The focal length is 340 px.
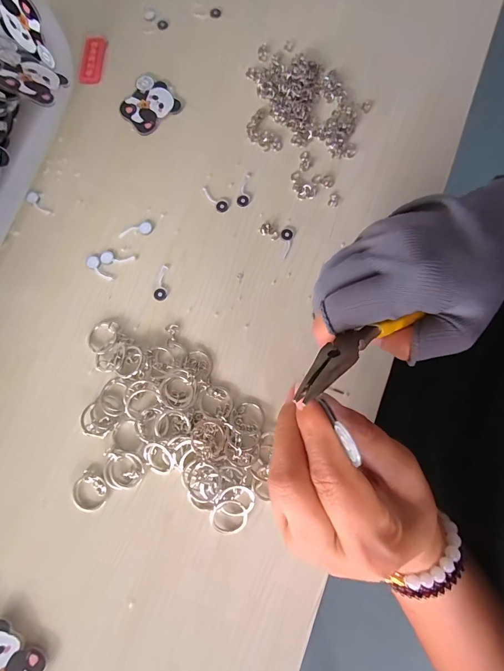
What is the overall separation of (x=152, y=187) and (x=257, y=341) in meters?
0.157

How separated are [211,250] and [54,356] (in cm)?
14.7

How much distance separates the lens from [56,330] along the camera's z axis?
262mm

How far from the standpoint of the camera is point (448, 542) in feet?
0.636

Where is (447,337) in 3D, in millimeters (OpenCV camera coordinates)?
(98, 1, 169)

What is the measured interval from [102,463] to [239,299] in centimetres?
15.6

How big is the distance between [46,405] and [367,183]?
307 millimetres

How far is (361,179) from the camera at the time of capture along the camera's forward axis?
10.97 inches

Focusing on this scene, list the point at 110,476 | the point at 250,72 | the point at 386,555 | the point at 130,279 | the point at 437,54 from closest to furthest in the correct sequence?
the point at 386,555 → the point at 110,476 → the point at 130,279 → the point at 250,72 → the point at 437,54

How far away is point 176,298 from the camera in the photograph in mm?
264

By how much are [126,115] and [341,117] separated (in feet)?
0.606

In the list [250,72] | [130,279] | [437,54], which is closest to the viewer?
[130,279]

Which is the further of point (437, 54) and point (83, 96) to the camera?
point (437, 54)

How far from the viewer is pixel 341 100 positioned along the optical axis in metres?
0.284

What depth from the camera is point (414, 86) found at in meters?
0.503

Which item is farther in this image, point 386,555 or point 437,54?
point 437,54

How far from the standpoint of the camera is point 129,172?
0.931ft

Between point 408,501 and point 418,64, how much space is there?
22.76 inches

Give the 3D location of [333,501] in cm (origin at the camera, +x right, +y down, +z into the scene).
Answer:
(3.3, 6.8, 13.8)

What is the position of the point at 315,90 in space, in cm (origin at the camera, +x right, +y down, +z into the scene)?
(5.5, -21.1, 28.9)

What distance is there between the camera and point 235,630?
26.1cm

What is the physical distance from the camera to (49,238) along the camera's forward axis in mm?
278
